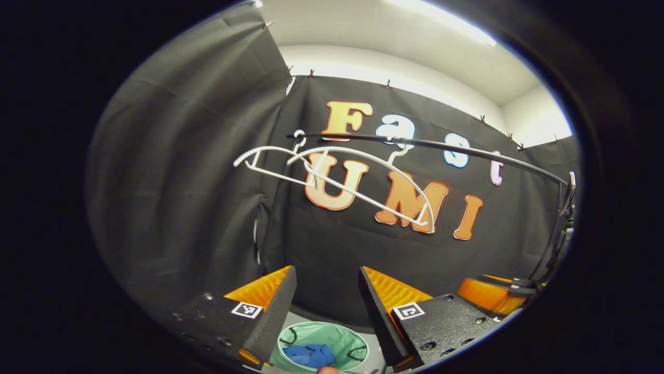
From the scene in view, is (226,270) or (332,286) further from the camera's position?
(332,286)

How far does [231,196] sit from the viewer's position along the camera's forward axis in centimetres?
74.2

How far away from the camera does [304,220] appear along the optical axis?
91.1cm

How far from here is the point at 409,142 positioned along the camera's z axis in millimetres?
341

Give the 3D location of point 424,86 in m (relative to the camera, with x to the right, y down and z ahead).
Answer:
(0.649, -0.816, 0.807)

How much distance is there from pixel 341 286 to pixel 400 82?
160.2 cm

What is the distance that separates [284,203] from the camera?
938mm

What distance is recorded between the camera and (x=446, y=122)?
0.772 meters

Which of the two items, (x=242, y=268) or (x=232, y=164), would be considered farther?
(x=242, y=268)

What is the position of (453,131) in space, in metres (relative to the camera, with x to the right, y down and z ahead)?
(0.747, -0.401, 0.755)

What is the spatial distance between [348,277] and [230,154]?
0.992 metres

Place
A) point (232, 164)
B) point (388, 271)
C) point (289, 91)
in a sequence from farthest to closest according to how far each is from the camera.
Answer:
1. point (289, 91)
2. point (388, 271)
3. point (232, 164)

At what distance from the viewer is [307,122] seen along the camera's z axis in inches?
35.33

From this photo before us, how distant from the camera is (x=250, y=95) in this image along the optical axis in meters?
0.636

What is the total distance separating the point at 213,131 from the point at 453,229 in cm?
130.7

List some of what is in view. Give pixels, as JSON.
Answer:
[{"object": "black rail", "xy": [446, 147]}, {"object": "green mesh laundry hamper", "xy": [340, 337]}]

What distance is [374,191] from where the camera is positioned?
0.816 metres

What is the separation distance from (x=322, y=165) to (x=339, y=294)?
2.981ft
